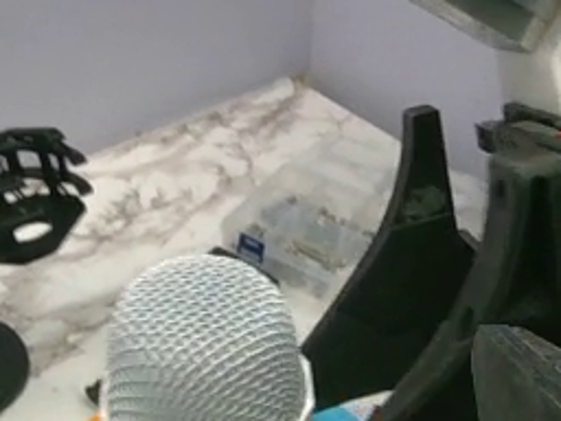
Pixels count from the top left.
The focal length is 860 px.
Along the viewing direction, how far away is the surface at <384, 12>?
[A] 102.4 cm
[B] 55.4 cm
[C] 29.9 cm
A
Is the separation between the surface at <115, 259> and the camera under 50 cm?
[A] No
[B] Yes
A
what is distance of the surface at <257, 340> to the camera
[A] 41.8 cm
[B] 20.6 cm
B
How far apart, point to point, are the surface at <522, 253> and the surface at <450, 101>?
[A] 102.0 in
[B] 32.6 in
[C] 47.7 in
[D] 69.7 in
B
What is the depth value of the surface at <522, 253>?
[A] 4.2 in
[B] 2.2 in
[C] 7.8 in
C
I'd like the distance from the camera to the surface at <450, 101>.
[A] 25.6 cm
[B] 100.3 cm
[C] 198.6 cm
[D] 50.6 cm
B
